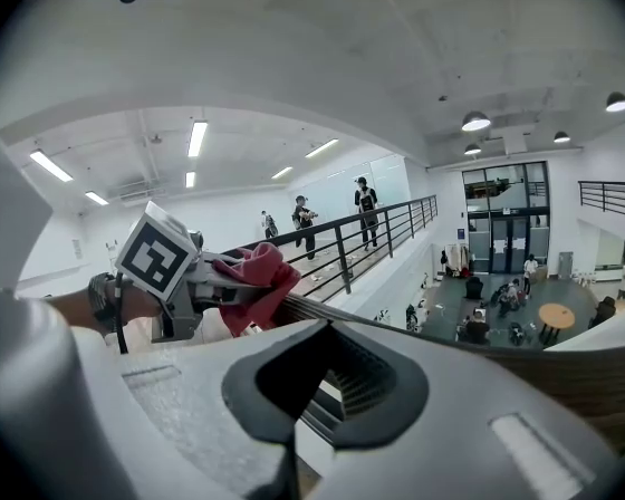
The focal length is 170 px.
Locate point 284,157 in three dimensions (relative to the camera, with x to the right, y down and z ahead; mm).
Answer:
(-1189, -3624, 6122)

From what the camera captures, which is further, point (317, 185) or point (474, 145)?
point (317, 185)

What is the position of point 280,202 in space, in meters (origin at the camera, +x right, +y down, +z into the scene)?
(-1.470, -2.144, 7.461)

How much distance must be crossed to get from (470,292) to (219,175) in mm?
9135

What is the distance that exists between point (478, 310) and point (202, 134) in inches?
252.06

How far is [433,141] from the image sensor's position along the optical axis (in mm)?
4600

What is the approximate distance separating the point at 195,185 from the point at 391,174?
20.808 ft

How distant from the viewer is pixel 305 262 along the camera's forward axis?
4.15 meters

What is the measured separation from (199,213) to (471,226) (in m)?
10.43

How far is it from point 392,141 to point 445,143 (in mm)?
4441

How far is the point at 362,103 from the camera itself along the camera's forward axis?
1864 millimetres

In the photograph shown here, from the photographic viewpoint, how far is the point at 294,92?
1191mm

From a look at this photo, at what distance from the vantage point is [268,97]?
3.485 feet

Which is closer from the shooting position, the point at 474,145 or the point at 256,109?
the point at 256,109

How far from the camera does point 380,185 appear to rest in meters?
4.28

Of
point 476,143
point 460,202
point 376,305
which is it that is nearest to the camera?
point 376,305

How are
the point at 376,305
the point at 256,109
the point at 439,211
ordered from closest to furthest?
1. the point at 256,109
2. the point at 376,305
3. the point at 439,211

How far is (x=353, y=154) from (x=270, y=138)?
8.453 ft

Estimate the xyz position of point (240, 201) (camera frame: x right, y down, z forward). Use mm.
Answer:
(-2904, -1901, 6381)

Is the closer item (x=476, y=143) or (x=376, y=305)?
(x=376, y=305)

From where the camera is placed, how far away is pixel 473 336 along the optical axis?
2.50 metres

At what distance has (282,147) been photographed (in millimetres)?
5146

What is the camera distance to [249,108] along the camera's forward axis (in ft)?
3.73
